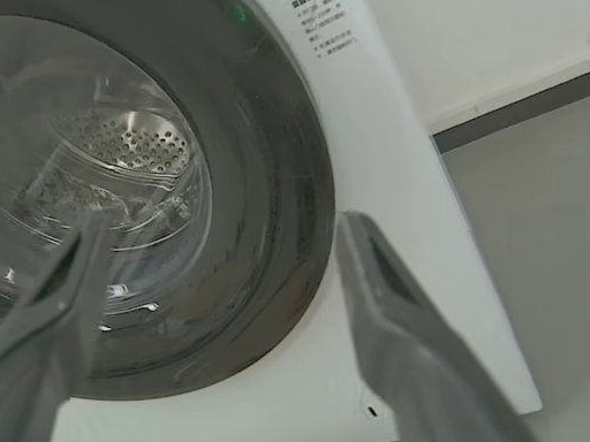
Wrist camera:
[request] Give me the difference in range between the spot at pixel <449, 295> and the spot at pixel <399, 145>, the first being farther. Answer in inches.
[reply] Taking the spot at pixel <399, 145> as the reference, the spot at pixel <449, 295> is farther away by 3.5 in.
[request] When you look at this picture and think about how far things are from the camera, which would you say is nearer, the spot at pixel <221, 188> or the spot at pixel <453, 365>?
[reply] Between the spot at pixel <221, 188> and the spot at pixel <453, 365>, the one that comes first in depth is the spot at pixel <453, 365>.
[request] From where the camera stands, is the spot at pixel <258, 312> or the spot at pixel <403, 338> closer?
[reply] Looking at the spot at pixel <258, 312> and the spot at pixel <403, 338>, what sits nearer the lens is the spot at pixel <403, 338>.
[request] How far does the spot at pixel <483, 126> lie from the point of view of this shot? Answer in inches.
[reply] The camera is separated from the spot at pixel <483, 126> by 42.8 in.
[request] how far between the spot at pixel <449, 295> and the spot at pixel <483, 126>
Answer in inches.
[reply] From the spot at pixel <449, 295> to the spot at pixel <483, 126> it is 24.8 in.
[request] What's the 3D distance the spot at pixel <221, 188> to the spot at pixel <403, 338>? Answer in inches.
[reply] As the crow flies, the spot at pixel <221, 188> to the spot at pixel <403, 338> is 15.0 in.
